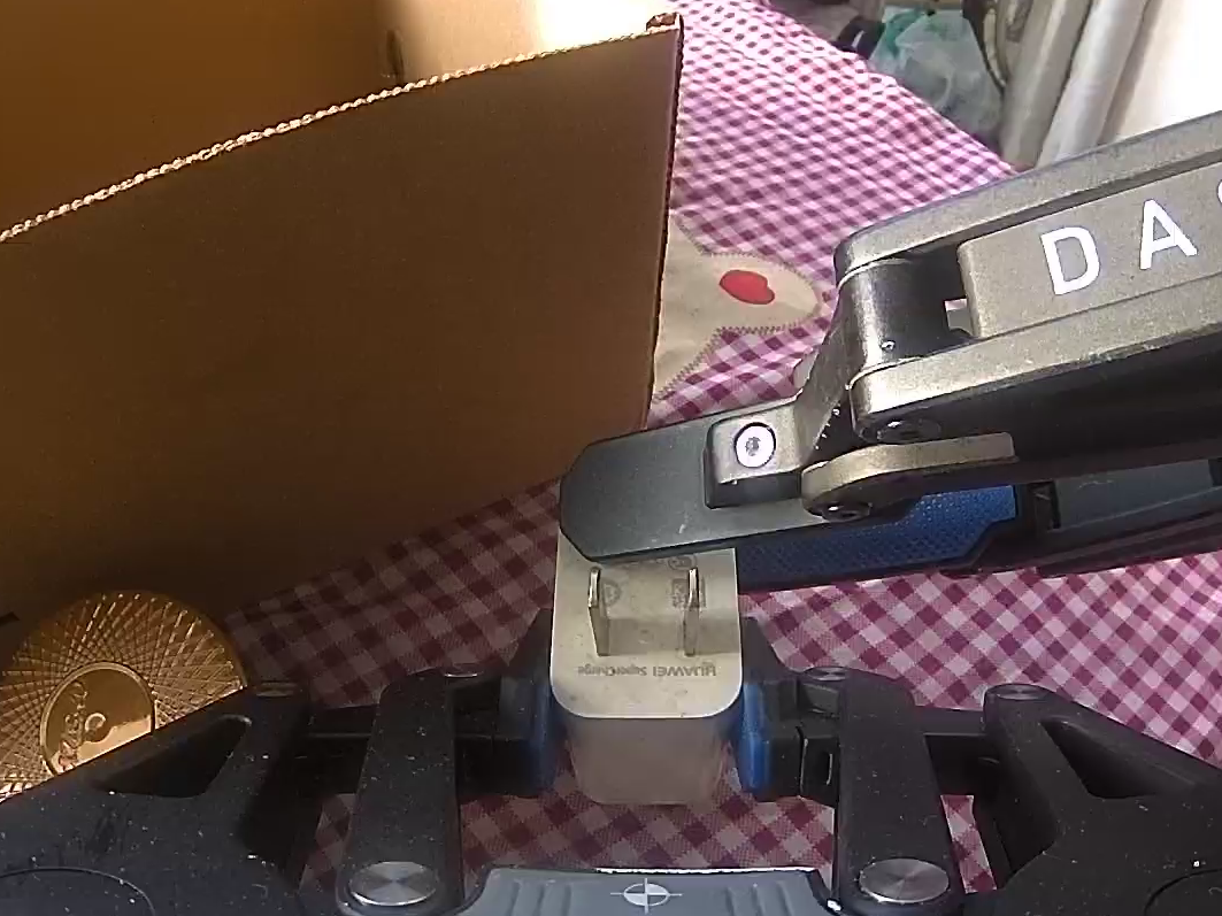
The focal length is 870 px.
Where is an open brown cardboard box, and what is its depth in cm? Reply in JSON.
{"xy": [212, 272], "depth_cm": 11.6}
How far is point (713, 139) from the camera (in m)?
0.311
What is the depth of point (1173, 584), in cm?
19.2
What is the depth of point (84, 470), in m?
0.126
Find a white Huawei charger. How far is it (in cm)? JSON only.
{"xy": [648, 686], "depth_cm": 11.3}
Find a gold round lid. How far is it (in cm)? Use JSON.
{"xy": [108, 686], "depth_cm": 11.9}
